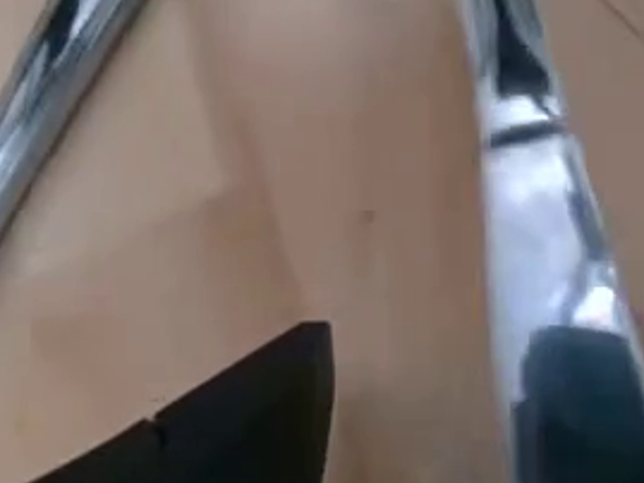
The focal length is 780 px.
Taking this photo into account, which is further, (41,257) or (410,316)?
(41,257)

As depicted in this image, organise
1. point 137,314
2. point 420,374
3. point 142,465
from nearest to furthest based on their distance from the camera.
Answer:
point 142,465 → point 420,374 → point 137,314

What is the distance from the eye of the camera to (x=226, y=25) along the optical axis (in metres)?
0.168

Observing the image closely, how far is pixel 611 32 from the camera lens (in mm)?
139

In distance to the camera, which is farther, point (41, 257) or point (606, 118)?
point (41, 257)

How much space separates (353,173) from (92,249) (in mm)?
50

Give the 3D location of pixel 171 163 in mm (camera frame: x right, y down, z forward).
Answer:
(-28, -15, 154)

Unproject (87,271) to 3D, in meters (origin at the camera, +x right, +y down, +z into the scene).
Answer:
(-0.042, 0.005, 0.148)

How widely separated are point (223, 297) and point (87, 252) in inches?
1.19

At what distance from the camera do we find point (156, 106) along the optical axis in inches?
6.41

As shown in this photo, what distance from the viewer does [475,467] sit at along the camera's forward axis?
0.363 ft

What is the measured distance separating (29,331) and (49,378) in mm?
11

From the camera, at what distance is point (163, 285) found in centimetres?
14.2

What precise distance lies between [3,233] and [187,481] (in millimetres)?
106

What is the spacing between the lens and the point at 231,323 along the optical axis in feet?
0.439

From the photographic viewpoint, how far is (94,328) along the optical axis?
14.2 cm

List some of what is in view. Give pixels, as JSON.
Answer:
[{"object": "blade", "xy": [559, 307]}]

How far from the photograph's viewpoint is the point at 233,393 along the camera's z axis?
8.5 cm
